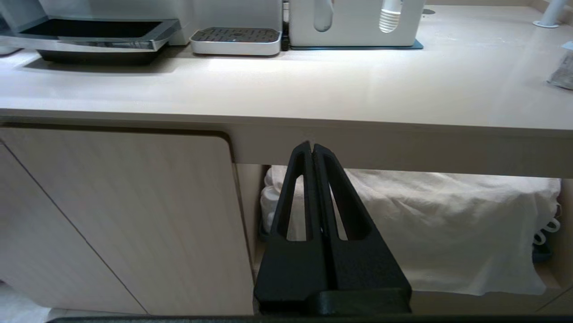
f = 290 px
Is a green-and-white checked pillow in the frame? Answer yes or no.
No
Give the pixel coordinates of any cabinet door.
(x=121, y=215)
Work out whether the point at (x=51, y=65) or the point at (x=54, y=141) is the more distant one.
The point at (x=51, y=65)
